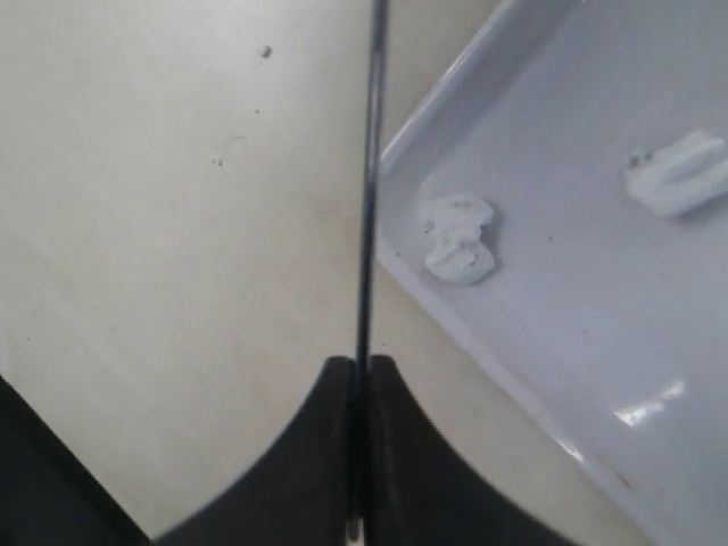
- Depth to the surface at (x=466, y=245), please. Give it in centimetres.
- 20.5 cm
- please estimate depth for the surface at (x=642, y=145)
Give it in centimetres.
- 17.5 cm
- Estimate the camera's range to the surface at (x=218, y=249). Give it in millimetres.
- 262 mm
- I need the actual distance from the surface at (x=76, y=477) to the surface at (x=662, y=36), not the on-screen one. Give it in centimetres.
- 37.7 cm
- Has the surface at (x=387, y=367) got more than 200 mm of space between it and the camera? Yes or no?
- no
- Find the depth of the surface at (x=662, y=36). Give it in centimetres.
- 16.7 cm
